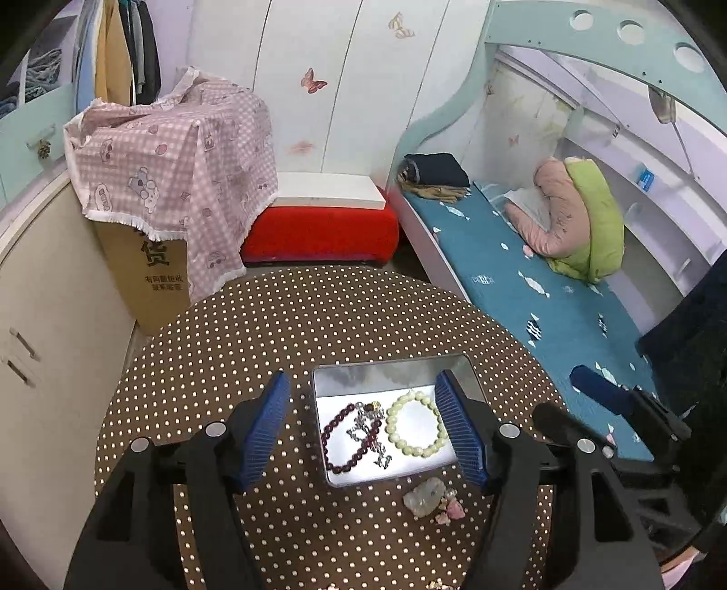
> distance from camera to the bed located at (x=545, y=295)? Give it in centimetres. Leave out the unit.
99.3
> am i right that the spot at pixel (x=412, y=258) is further from camera than the red bench located at (x=317, y=226)
(yes/no)
yes
> Depth estimate for the silver metal tin located at (x=390, y=370), please. Give it in centimetres. Leave out the unit.
24.1
> If you measured from the camera, how much farther would the spot at pixel (x=156, y=139) be than the round brown dotted table located at (x=282, y=317)? Give it in centimetres. Leave out the unit.
12.6
> Could you estimate how far the cloth-covered box located at (x=181, y=150) is from the camera? Give it in centimetres. Leave out the unit.
48.6
